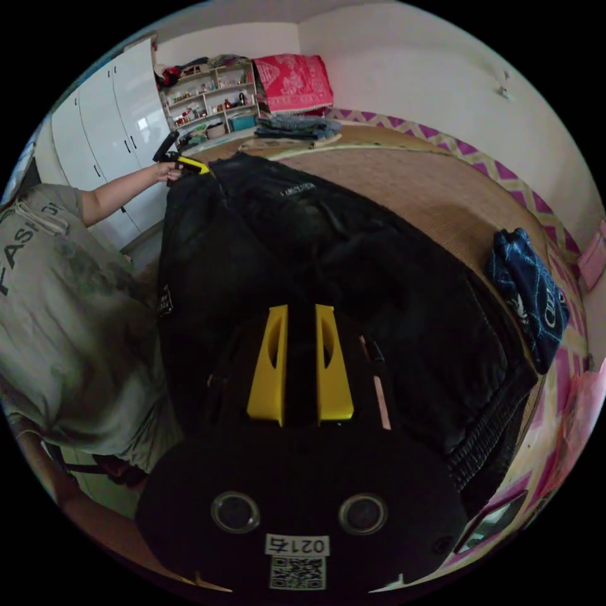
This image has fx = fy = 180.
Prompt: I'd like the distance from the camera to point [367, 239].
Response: 308 millimeters

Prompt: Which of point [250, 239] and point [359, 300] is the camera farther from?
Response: point [250, 239]

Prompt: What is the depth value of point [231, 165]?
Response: 605 millimeters

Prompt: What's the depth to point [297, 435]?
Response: 47 millimeters

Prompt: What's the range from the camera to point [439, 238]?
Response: 333 millimeters

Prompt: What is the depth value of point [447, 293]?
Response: 235 millimeters

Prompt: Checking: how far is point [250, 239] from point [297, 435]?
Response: 350 millimeters

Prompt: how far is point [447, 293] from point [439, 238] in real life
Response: 193 millimeters

